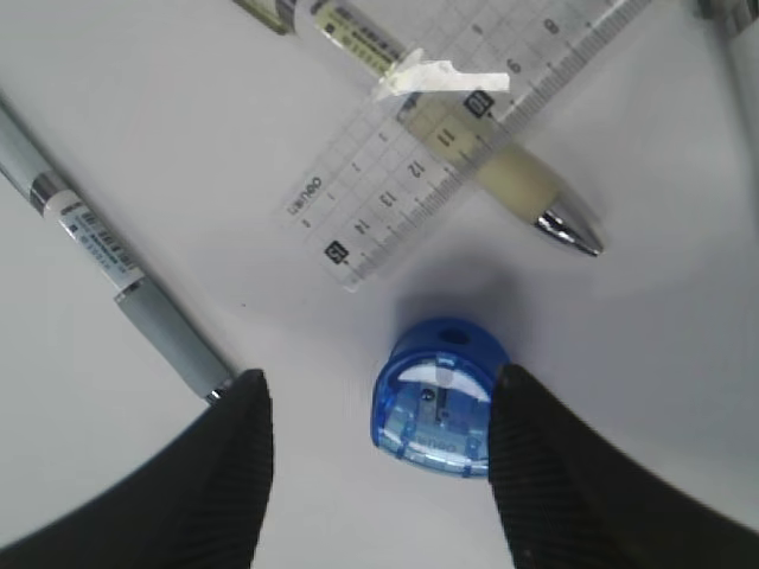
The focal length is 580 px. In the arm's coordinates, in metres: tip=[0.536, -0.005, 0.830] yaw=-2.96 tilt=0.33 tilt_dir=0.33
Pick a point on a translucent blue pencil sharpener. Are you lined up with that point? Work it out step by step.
Translucent blue pencil sharpener: at (433, 390)
Spot straight below the gripper: (423, 289)
Offset right in the image ≈ 0.008 m
Offset up in the image ≈ -0.018 m
Image right, in the arm's axes = (cos(yaw), sin(yaw)) = (cos(-2.96), sin(-2.96)) = (-0.984, -0.181)
Image up, in the arm's axes = (-sin(yaw), cos(yaw)) = (0.181, -0.984)
Move = offset right × image right + offset up × image up = 0.008 × (-0.984, -0.181) + (-0.018) × (0.181, -0.984) = (-0.011, 0.016) m
Goal = tip + move = (0.536, -0.005) + (-0.011, 0.016) = (0.525, 0.011) m
Length of the move = √((-0.011)² + 0.016²) = 0.019 m
Lined up (within 0.02 m)? 0.019 < 0.02, so yes
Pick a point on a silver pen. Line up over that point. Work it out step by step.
Silver pen: at (144, 302)
Spot straight below the gripper: (423, 289)
Offset right in the image ≈ -0.082 m
Offset up in the image ≈ -0.014 m
Image right, in the arm's axes = (cos(yaw), sin(yaw)) = (cos(-2.96), sin(-2.96)) = (-0.984, -0.181)
Image up, in the arm's axes = (-sin(yaw), cos(yaw)) = (0.181, -0.984)
Move = offset right × image right + offset up × image up = -0.082 × (-0.984, -0.181) + (-0.014) × (0.181, -0.984) = (0.078, 0.029) m
Goal = tip + move = (0.536, -0.005) + (0.078, 0.029) = (0.614, 0.024) m
Length of the move = √(0.078² + 0.029²) = 0.083 m
Lined up already (within 0.02 m)? 0.083 ≥ 0.02, so no
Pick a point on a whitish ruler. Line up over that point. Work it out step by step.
Whitish ruler: at (375, 186)
Spot straight below the gripper: (423, 289)
Offset right in the image ≈ -0.011 m
Offset up in the image ≈ 0.030 m
Image right, in the arm's axes = (cos(yaw), sin(yaw)) = (cos(-2.96), sin(-2.96)) = (-0.984, -0.181)
Image up, in the arm's axes = (-sin(yaw), cos(yaw)) = (0.181, -0.984)
Move = offset right × image right + offset up × image up = -0.011 × (-0.984, -0.181) + 0.030 × (0.181, -0.984) = (0.016, -0.028) m
Goal = tip + move = (0.536, -0.005) + (0.016, -0.028) = (0.552, -0.033) m
Length of the move = √(0.016² + (-0.028)²) = 0.032 m
Lined up already (within 0.02 m)? 0.032 ≥ 0.02, so no
